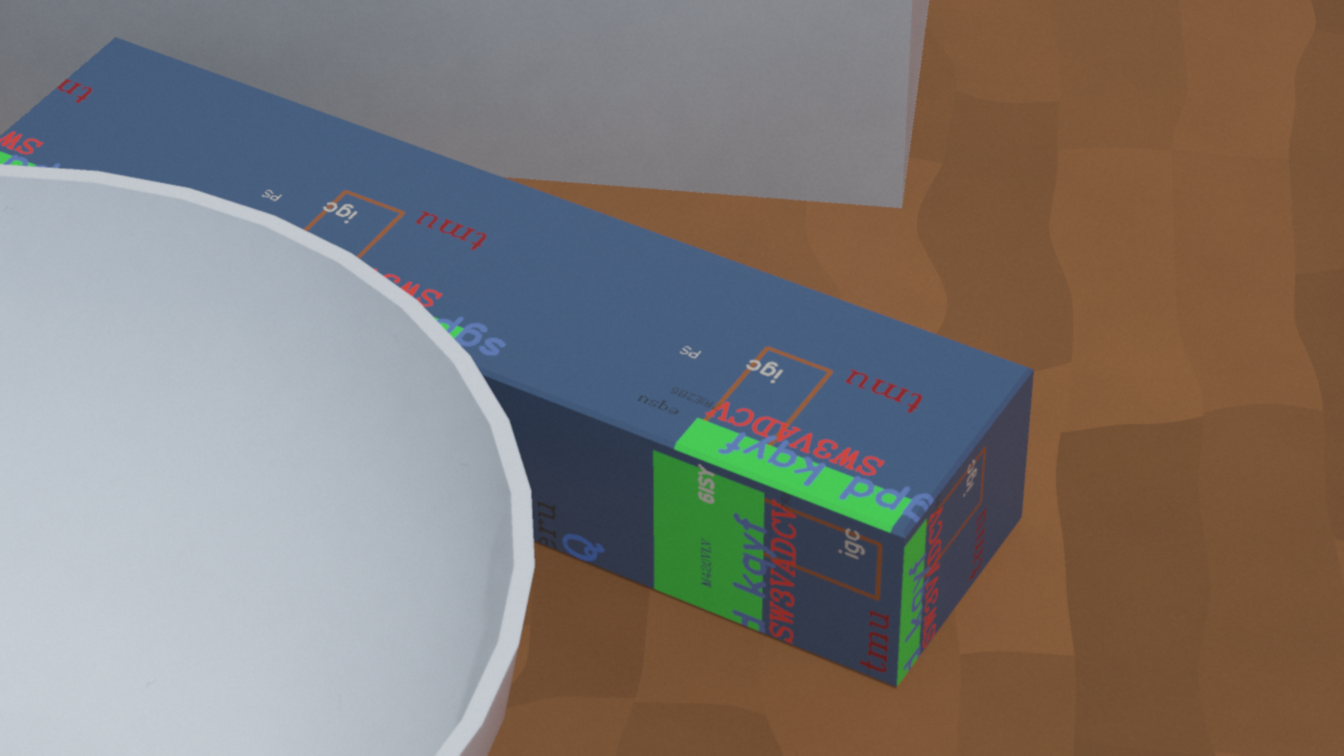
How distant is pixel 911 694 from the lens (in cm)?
63.6

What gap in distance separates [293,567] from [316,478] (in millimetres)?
16

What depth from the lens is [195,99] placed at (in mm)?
702

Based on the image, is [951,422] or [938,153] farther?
[938,153]

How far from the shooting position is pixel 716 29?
0.713 meters

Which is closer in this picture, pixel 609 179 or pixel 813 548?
pixel 813 548

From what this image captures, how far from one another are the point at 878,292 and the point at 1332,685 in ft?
0.422

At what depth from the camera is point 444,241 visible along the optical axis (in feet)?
2.198

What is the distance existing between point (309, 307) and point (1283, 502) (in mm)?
184

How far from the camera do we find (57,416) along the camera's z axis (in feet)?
2.085

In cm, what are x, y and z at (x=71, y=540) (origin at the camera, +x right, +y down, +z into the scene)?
(-10.3, 2.8, 63.7)

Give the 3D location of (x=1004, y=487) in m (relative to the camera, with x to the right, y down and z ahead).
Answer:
(0.058, 0.019, 0.652)

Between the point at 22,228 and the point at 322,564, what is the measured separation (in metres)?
0.076

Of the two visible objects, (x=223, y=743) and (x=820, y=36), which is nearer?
(x=223, y=743)

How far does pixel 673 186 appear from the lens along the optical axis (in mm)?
740

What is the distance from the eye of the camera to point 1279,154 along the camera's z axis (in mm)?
749

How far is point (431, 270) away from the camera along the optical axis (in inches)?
26.14

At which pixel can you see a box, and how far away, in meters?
(625, 366), 0.644 meters
